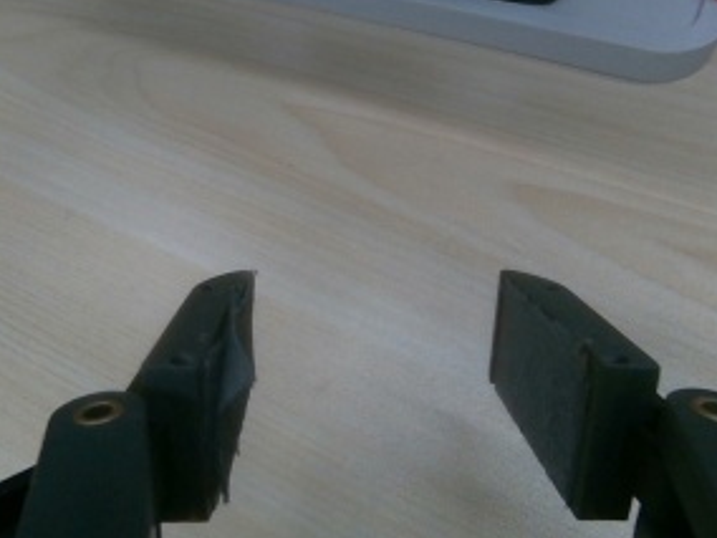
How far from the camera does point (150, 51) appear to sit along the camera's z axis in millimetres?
218

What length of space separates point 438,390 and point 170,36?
178mm

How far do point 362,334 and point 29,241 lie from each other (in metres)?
0.119

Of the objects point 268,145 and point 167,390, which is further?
point 268,145

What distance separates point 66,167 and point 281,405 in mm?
122

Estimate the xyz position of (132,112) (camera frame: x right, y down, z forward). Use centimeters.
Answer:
(-8.6, -5.9, 20.3)

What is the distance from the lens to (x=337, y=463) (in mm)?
139

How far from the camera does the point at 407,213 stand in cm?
17.2

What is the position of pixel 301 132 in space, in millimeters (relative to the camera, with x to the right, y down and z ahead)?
(-20, -48, 192)

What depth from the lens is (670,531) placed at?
6.6cm

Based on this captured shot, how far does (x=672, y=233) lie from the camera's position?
0.533ft

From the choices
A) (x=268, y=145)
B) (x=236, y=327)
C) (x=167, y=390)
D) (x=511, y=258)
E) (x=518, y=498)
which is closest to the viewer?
(x=167, y=390)

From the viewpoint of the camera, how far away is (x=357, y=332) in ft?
0.509

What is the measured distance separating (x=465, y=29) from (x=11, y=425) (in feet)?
0.646

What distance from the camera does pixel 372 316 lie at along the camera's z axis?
0.515 ft

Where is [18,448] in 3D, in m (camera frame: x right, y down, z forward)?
(-0.094, 0.050, 0.146)

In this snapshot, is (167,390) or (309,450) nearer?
(167,390)

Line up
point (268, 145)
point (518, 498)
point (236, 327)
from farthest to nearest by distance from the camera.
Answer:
point (268, 145), point (518, 498), point (236, 327)

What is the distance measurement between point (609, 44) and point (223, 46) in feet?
0.460

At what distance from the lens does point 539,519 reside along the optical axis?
130 mm

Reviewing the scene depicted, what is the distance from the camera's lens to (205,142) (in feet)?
0.633

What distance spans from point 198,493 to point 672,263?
0.469 ft

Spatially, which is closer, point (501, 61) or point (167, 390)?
point (167, 390)
